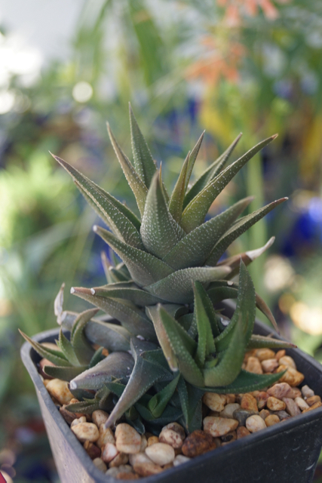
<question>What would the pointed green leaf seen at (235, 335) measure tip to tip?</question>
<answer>Estimated 0.041 metres.</answer>
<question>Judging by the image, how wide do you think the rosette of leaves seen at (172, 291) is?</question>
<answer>Looks like 0.074 metres.</answer>
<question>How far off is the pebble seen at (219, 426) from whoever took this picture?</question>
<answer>The depth is 0.211 metres.</answer>
